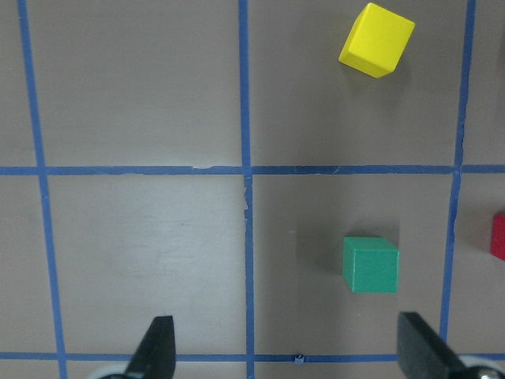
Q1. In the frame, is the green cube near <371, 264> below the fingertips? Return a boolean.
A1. False.

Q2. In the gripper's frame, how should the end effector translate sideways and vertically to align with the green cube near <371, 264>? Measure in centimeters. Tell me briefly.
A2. Move the gripper 10.8 cm right and 4.6 cm down.

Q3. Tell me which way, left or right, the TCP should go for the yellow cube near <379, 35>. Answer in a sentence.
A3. Relative to my fingers, the yellow cube near <379, 35> is on my right.

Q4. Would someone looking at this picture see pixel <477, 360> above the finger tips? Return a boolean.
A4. False.

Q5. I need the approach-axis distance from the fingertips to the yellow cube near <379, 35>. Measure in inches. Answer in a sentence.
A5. The forward distance from the fingertips along the gripper's axis to the yellow cube near <379, 35> is 8.3 in.

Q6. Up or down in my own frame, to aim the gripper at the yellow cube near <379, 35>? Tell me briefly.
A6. Move the gripper up.

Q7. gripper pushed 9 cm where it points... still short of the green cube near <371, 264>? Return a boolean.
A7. true

